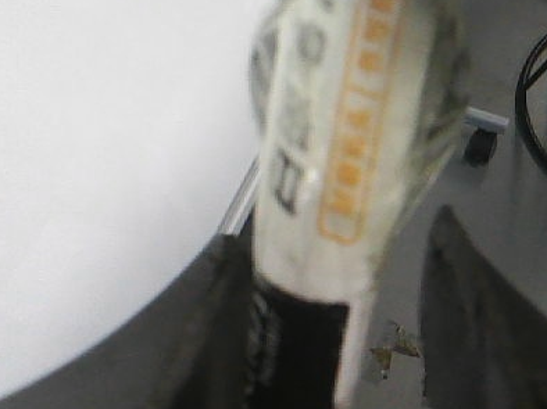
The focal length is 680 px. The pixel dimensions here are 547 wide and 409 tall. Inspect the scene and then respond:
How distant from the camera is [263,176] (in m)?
0.10

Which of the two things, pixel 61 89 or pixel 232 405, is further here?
pixel 61 89

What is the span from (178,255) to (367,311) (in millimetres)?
354

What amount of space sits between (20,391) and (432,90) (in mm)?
56

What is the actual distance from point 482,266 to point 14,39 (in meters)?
0.32

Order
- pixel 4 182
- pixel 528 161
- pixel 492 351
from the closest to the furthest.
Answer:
1. pixel 492 351
2. pixel 4 182
3. pixel 528 161

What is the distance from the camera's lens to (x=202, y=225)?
0.46 meters

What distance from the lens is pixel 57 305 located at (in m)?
0.40

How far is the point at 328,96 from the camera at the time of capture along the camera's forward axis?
80 mm

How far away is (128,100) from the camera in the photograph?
41.0 centimetres

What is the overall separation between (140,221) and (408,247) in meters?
0.83

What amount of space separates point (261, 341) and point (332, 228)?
2.5cm

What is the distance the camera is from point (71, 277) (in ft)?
1.31

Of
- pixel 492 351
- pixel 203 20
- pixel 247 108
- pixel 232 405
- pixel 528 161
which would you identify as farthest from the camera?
pixel 528 161

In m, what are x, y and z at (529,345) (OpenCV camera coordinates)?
(0.031, 0.017, 0.083)

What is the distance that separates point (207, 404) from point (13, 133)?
311 millimetres

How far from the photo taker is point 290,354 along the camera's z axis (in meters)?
0.10

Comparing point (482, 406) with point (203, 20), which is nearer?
point (482, 406)

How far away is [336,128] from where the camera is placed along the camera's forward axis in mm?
82

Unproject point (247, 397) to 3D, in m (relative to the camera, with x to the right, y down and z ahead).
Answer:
(-0.004, 0.029, 0.110)

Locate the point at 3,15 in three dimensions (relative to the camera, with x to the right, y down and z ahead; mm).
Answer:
(-137, -97, 355)

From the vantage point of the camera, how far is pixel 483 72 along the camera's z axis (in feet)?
4.40

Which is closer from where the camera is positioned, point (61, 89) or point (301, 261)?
point (301, 261)
